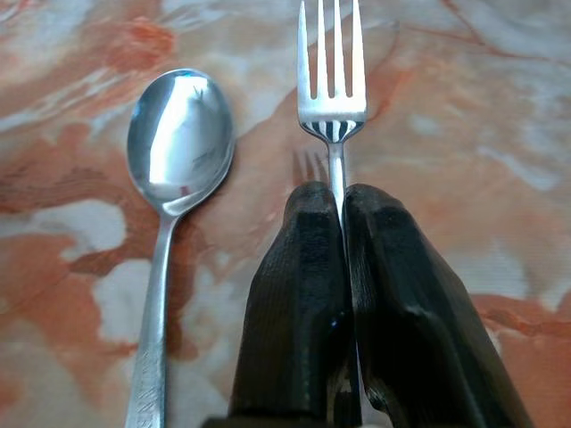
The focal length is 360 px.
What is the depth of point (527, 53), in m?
0.183
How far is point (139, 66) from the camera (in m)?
0.180
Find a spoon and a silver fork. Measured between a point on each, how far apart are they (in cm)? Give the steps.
Spoon: pixel (181, 137), depth ≈ 12.6 cm
Silver fork: pixel (334, 119), depth ≈ 13.7 cm
Offset in the image plane ≈ 5.5 cm
Depth offset = 13.7 - 12.6 = 1.1 cm
Straight-line distance = √(offset in the image plane² + depth offset²) = √(5.5² + 1.1²) = 5.6 cm
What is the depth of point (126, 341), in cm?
11.1
